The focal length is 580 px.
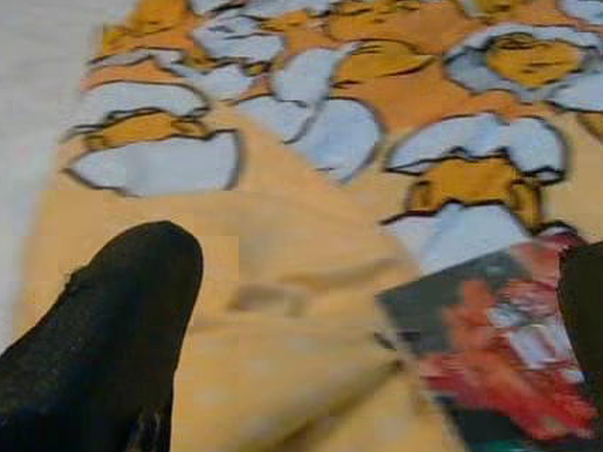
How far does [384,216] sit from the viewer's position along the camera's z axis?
1.315 feet

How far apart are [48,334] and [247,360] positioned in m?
0.208

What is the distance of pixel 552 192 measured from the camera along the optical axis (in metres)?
0.390

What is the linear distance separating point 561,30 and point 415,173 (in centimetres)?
33.1

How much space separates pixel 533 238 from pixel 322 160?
18.1cm

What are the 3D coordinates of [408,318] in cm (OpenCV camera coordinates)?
(5.8, 5.1, 31.3)

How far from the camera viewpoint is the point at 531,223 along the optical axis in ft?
1.220

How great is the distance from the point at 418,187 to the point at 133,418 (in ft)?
1.195

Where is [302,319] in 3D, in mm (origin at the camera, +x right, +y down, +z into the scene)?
(0, 50, 309)

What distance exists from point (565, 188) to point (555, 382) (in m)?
0.166

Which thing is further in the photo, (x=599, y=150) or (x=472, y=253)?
(x=599, y=150)

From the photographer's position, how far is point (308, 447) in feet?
0.882

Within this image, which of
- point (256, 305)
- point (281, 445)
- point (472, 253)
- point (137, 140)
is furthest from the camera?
point (137, 140)

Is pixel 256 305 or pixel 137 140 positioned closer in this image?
pixel 256 305

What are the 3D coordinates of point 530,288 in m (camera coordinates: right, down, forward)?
(0.129, 0.036, 0.320)

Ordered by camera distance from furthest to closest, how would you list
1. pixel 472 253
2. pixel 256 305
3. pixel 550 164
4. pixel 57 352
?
pixel 550 164 > pixel 472 253 > pixel 256 305 > pixel 57 352

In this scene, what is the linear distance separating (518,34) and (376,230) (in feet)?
1.271

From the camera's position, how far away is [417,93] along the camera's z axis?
542 mm

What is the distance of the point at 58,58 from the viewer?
0.810 meters

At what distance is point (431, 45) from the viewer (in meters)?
0.632

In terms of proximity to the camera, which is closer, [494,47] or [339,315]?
[339,315]

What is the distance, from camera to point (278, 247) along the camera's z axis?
1.158ft

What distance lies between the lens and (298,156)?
18.03 inches
